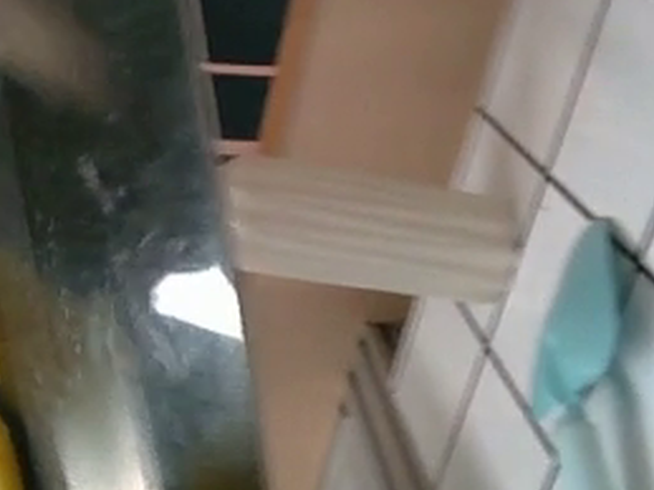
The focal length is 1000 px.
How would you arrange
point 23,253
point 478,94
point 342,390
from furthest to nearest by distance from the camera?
point 342,390
point 478,94
point 23,253

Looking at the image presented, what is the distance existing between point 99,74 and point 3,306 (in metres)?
0.040

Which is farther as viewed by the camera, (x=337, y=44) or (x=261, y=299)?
(x=261, y=299)

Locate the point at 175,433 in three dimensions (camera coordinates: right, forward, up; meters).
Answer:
(-0.012, 0.077, -0.014)

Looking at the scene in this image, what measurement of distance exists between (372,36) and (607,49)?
0.207 metres

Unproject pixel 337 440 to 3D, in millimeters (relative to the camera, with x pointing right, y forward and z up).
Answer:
(6, 765, -148)

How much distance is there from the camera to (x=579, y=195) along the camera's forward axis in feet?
1.555

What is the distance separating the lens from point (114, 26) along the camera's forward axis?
6.9 centimetres

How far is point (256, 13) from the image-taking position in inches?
24.73

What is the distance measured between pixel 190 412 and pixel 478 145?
21.14 inches

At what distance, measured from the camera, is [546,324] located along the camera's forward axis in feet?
1.415

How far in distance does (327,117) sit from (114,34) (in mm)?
597

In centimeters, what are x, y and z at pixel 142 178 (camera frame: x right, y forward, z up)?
(-1.3, 7.1, 0.5)

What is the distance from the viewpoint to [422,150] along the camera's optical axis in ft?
2.229

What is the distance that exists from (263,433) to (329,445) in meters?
0.728

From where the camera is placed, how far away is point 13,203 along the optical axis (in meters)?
0.093

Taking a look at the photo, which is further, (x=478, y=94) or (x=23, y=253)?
(x=478, y=94)

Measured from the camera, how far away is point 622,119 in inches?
17.61

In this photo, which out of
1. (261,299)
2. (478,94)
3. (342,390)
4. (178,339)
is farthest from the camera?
(342,390)

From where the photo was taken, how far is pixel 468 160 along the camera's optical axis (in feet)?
1.991

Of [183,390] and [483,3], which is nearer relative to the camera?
[183,390]

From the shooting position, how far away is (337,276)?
20.17 inches

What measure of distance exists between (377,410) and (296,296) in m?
0.098
